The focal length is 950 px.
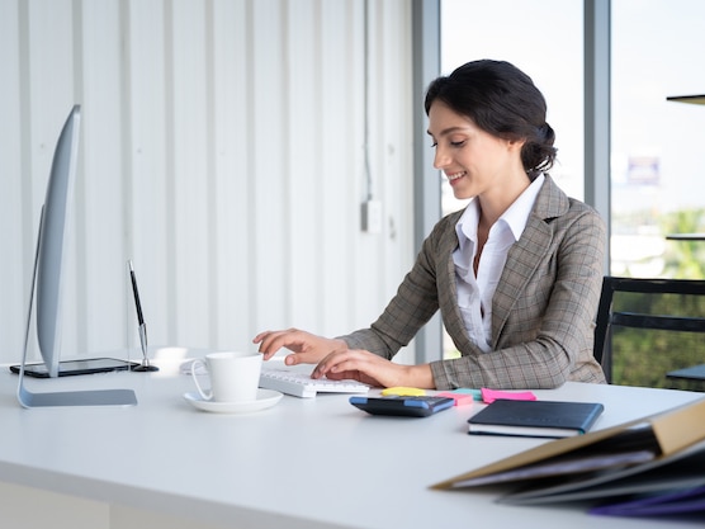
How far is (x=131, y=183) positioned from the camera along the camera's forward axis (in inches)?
106

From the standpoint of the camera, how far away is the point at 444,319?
2.02 meters

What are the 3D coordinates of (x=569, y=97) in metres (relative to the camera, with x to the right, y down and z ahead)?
(0.81, -0.62, 3.52)

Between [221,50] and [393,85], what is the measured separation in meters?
0.99

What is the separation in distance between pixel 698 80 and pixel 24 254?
2216mm

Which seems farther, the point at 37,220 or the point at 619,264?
the point at 619,264

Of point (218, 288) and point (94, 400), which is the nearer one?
point (94, 400)

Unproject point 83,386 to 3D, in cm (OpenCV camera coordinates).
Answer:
(-44, 20, 154)

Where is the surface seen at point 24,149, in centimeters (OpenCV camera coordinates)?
(-84, -30, 242)

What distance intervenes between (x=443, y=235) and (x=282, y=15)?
1470 mm

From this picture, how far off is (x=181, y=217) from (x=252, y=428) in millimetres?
1758

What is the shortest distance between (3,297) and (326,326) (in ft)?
4.52

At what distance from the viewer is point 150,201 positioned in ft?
9.05

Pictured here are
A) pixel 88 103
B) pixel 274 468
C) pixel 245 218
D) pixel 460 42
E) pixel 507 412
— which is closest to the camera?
pixel 274 468

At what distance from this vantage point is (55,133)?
2.48 metres

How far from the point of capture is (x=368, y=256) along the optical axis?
3.66m

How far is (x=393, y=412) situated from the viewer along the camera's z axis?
124cm

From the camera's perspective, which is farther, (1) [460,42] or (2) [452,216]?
(1) [460,42]

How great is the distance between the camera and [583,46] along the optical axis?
3455 millimetres

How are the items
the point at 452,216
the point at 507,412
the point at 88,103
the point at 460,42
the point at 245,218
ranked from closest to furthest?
1. the point at 507,412
2. the point at 452,216
3. the point at 88,103
4. the point at 245,218
5. the point at 460,42

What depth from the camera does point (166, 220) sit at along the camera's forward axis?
2.82 metres

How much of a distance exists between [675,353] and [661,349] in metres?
0.05

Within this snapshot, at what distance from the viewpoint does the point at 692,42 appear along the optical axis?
3.18 meters
